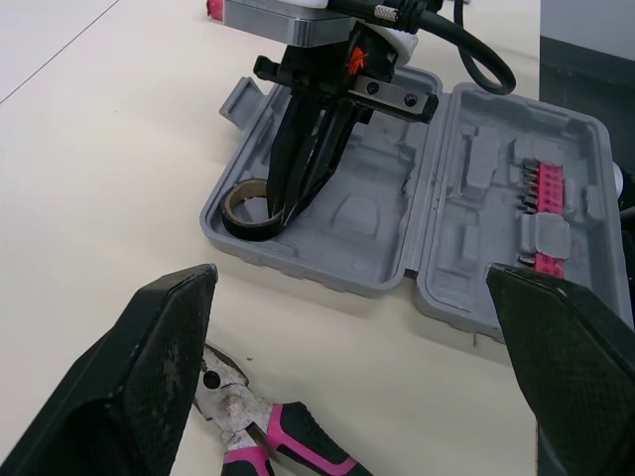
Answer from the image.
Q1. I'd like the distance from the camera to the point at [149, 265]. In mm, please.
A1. Around 223mm.

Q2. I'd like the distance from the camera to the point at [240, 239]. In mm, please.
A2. Around 223mm.

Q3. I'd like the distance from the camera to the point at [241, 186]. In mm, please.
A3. Around 235mm.

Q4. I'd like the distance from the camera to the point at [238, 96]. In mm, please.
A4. Around 250mm.

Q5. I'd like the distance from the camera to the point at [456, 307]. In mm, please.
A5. Around 202mm.

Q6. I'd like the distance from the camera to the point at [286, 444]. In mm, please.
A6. Around 168mm.

